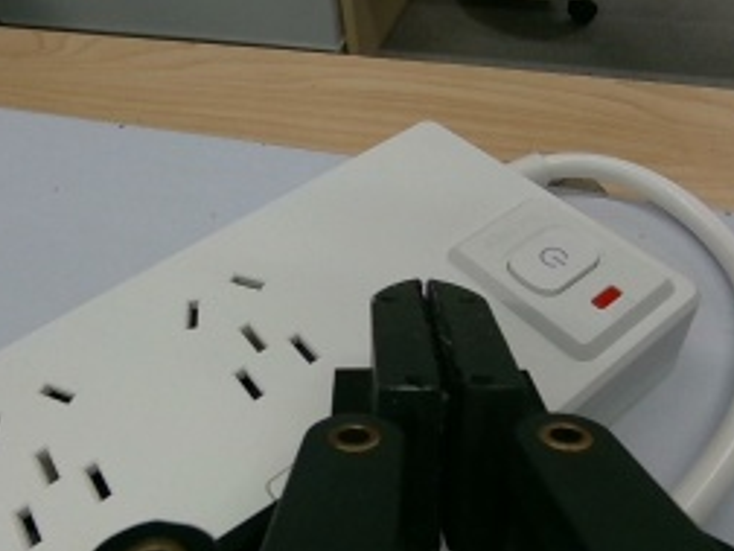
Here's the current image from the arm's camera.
(1) How far is point (88,68) located from the power button seen at (546,263) (cm)?
Solution: Around 27.0 cm.
(2) Distance from camera to point (525,42) minus distance to the power button seen at (546,263): what is it (cm)?
Solution: Around 134.4 cm.
(3) Point (71,415) to point (327,304), how far (cm)?
Solution: Around 5.4 cm.
(4) Is point (164,109) nearer the camera than point (627,415) is? True or false?
Solution: False.
(5) If I drew a straight line from point (164,109) to point (627,415), how long would it be (cm)?
Solution: Around 23.0 cm.
(6) Which of point (327,304) and point (528,74) is at the greater distance from the camera?
Solution: Point (528,74).
